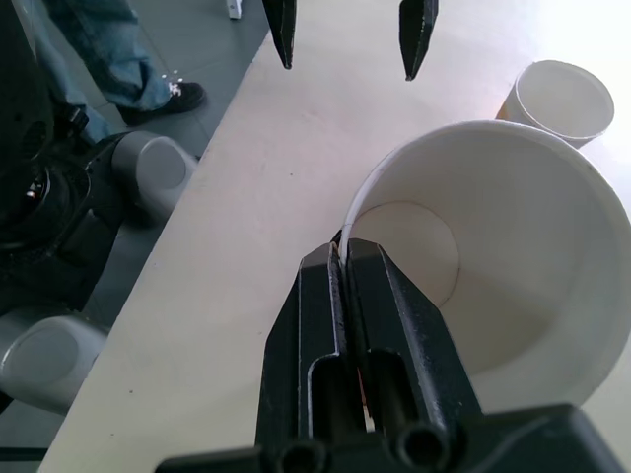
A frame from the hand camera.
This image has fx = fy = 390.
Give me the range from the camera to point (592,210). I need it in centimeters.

9.9cm

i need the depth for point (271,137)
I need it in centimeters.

34.5cm

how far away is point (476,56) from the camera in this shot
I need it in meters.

0.431m

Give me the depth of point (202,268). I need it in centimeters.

29.0cm

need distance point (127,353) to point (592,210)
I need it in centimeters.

26.6cm

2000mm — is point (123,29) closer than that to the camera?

yes

